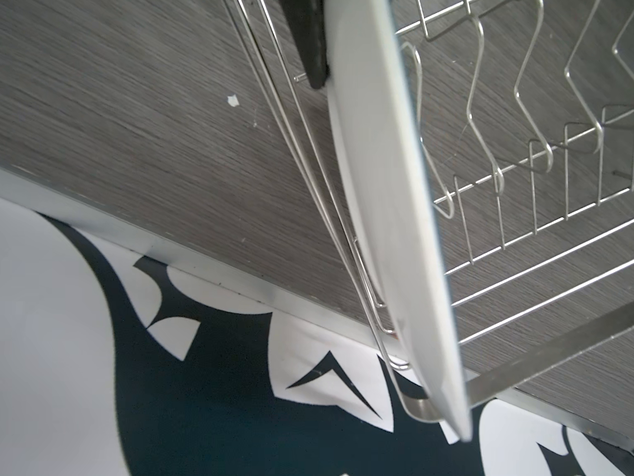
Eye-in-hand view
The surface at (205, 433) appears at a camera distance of 6.3 inches.
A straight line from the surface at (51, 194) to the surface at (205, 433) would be 8.0 inches long.
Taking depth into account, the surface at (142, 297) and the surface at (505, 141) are 12.1 inches apart.
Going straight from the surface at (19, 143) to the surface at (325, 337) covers 10.6 inches.
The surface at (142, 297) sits 8.5 inches from the camera.
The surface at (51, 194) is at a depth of 8.9 inches.
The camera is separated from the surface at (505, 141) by 8.8 inches.
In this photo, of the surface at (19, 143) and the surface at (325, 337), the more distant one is the surface at (325, 337).
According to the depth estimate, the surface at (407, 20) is 7.5 inches from the camera.
